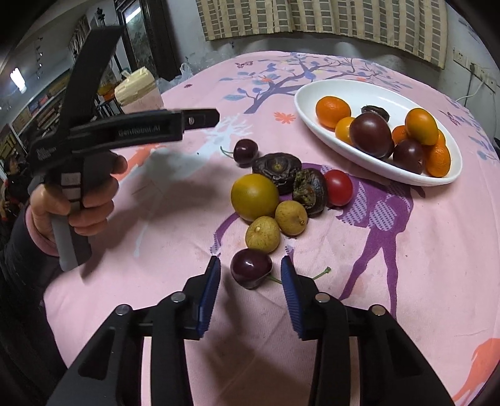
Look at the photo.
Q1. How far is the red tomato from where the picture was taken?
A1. It's roughly 5.6 inches from the lens.

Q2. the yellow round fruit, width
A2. Best guess: 1.5 inches.

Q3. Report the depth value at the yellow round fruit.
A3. That's 5.6 inches.

